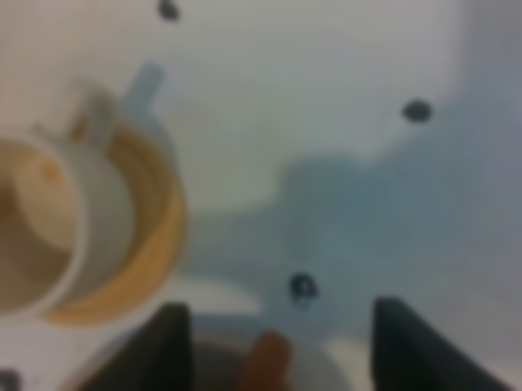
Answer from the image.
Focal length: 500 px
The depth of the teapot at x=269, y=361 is 16.1 cm.
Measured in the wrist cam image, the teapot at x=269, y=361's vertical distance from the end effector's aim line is 3.7 cm down.
